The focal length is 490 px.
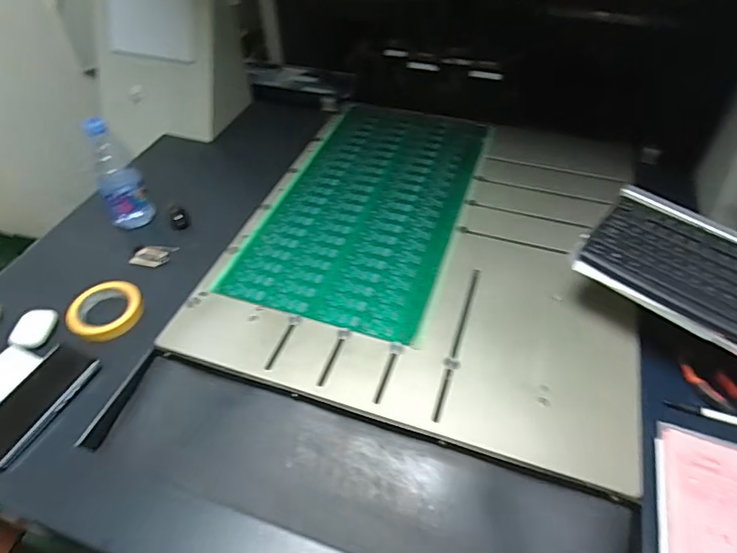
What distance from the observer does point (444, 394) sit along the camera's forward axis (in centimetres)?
64.3

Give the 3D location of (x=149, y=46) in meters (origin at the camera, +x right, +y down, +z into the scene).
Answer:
(-0.472, -0.495, 1.058)

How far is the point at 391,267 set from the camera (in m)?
0.801

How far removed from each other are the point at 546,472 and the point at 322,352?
321mm

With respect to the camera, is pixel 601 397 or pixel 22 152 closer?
pixel 601 397

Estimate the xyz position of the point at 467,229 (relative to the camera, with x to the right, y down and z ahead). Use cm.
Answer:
(17.4, -8.2, 86.1)

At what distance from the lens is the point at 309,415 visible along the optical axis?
25.37 inches

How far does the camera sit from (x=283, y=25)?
1.355m

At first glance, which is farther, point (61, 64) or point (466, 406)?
point (61, 64)

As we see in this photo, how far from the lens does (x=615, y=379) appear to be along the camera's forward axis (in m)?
0.656

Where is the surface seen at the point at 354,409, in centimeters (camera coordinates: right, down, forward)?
(-1.9, 17.3, 63.7)

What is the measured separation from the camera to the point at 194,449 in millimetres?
634

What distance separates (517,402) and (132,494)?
0.491 m

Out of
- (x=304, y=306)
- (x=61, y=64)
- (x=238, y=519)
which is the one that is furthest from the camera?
(x=61, y=64)

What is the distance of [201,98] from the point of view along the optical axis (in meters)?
1.040

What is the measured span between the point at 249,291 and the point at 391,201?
1.037 feet

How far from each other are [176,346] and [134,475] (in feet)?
0.568

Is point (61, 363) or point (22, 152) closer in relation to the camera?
point (61, 363)

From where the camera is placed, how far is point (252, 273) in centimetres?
79.6

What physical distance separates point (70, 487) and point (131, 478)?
69 millimetres

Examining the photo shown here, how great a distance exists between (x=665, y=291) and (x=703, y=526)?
0.264 meters

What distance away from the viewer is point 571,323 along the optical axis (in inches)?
28.35

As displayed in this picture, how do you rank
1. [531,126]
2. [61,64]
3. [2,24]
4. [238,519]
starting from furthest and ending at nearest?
[61,64] > [2,24] > [531,126] > [238,519]
